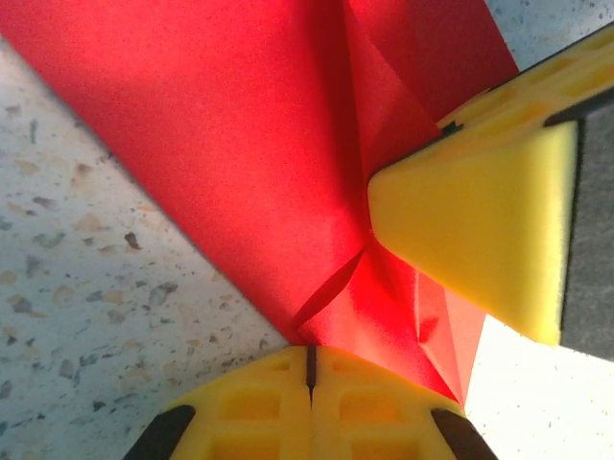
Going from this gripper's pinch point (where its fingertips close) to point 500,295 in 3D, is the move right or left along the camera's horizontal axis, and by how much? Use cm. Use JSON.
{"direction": "right", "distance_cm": 3.0}

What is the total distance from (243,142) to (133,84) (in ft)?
0.071

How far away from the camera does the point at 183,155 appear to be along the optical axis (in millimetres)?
71

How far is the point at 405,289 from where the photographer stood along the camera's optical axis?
0.313 feet

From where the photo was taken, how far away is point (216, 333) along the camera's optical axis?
8.1 cm

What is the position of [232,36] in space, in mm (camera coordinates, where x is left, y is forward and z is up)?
(14, 70, 37)

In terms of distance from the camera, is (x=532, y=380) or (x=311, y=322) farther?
(x=532, y=380)

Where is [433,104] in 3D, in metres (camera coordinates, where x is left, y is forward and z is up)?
(-0.034, 0.100, 0.034)

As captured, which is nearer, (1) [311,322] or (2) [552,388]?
(1) [311,322]

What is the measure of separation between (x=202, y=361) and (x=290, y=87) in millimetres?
61

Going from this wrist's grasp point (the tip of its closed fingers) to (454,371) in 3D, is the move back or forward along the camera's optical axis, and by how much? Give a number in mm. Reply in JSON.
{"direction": "forward", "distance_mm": 24}

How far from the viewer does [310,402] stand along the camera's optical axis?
64 mm

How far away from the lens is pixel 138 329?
73mm

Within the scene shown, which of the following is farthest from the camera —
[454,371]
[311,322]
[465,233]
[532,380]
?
[532,380]

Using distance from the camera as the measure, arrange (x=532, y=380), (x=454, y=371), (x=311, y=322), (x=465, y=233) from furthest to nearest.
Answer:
(x=532, y=380) > (x=454, y=371) > (x=311, y=322) > (x=465, y=233)

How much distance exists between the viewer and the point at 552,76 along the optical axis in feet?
0.226

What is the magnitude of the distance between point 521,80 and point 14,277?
104 millimetres

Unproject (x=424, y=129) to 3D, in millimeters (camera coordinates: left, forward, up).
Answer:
(-24, 75, 20)

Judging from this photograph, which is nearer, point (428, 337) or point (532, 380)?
point (428, 337)

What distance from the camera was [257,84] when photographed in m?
0.074

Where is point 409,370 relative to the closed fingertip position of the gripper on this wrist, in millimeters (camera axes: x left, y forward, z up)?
(-28, 14, -6)

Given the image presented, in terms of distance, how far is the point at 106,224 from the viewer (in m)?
0.067

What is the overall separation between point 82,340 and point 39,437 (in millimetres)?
19

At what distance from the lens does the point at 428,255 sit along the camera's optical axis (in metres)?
0.070

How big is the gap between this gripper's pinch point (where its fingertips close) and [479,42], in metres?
0.099

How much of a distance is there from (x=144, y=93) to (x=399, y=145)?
4.9cm

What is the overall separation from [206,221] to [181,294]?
0.016 m
